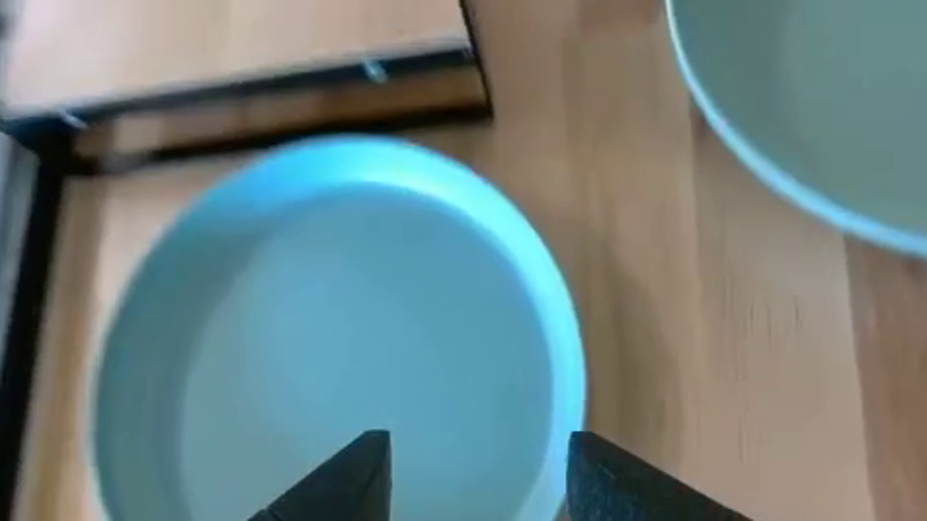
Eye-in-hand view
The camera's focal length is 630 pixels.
right shift needed to reach the plate at (x=344, y=305)? Return a boolean.
Answer: false
depth from camera for the plate at (x=344, y=305)
I need it in cm. Leave out the unit.
Answer: 24.9
